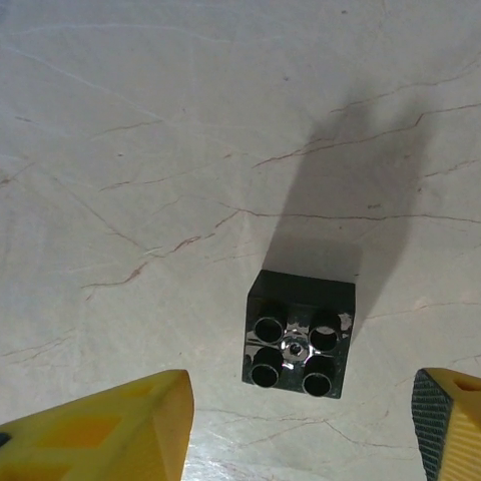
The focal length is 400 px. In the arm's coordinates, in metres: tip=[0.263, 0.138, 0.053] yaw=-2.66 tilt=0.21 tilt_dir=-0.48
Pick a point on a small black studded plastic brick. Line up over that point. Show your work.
Small black studded plastic brick: at (300, 316)
Going straight down, the gripper lands at: (312, 341)
Offset right in the picture ≈ -0.004 m
Offset up in the picture ≈ 0.008 m
Picture right, in the arm's axes = (cos(yaw), sin(yaw)) = (cos(-2.66), sin(-2.66)) = (-0.886, -0.463)
Picture up, in the arm's axes = (-sin(yaw), cos(yaw)) = (0.463, -0.886)
Move = offset right × picture right + offset up × picture up = -0.004 × (-0.886, -0.463) + 0.008 × (0.463, -0.886) = (0.007, -0.005) m
Goal = tip + move = (0.263, 0.138) + (0.007, -0.005) = (0.270, 0.133) m
Length of the move = √(0.007² + (-0.005)²) = 0.009 m
Lined up already (within 0.02 m)? 0.009 < 0.02, so yes
